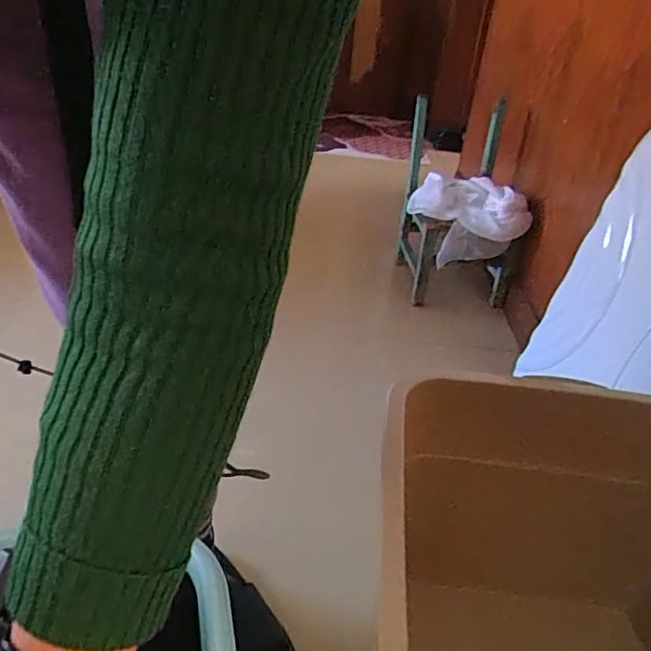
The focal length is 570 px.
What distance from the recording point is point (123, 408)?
23.2 cm

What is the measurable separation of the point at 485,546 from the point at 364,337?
102.4 centimetres

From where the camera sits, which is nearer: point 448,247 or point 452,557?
point 452,557

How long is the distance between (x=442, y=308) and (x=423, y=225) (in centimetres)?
33.5

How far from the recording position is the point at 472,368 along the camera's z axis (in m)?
1.548

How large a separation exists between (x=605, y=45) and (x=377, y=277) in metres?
0.993

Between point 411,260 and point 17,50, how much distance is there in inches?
51.85

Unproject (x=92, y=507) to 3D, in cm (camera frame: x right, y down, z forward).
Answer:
(-9.6, 7.5, 23.4)

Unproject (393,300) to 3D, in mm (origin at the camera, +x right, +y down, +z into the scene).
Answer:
(231, -83, 1930)

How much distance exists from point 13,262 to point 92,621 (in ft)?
8.189

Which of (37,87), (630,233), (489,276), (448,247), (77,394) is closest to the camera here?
(77,394)

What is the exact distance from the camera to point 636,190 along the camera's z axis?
968 mm

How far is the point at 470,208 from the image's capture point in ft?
4.900

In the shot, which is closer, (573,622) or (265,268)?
(265,268)

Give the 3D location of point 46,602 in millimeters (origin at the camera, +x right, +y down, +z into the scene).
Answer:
(-117, 116, 238)

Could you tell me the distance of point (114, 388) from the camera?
234 millimetres

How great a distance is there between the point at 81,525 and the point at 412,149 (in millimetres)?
1546

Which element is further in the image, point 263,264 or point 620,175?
point 620,175

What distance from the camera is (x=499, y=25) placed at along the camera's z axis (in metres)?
1.871

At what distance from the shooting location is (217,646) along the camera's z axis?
0.405 m

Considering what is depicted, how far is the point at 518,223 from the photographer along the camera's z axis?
139.8 cm

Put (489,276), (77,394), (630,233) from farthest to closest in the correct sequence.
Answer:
(489,276) → (630,233) → (77,394)

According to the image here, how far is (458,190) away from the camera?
5.045 feet
